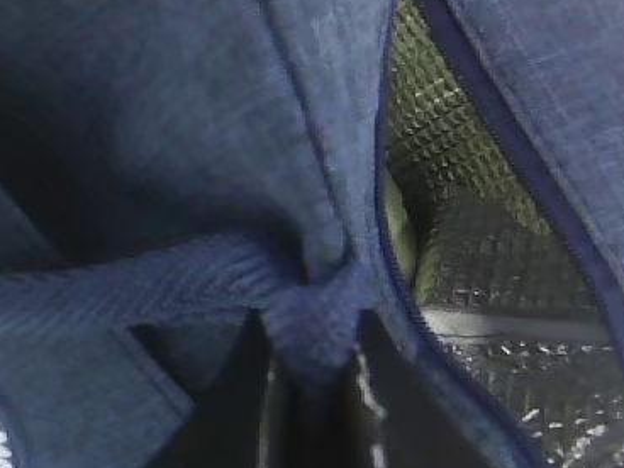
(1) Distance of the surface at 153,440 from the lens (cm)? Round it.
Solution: Maybe 13 centimeters.
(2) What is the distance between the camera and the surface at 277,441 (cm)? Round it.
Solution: Maybe 9 centimeters.
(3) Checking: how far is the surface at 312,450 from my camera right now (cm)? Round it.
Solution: It's 10 centimeters away.
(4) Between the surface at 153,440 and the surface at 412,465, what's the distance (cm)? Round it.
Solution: Around 6 centimeters.
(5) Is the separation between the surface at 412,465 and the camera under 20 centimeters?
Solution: Yes
